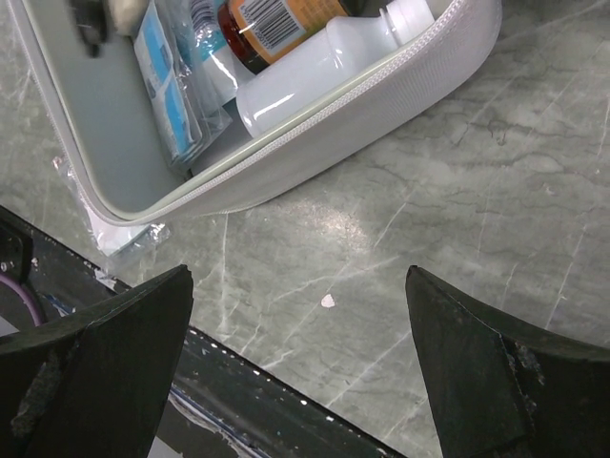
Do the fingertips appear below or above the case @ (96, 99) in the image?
below

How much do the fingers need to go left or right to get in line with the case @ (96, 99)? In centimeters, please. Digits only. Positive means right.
-12.8

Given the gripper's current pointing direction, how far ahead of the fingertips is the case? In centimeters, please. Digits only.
12.3

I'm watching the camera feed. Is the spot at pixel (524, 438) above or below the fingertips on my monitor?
below

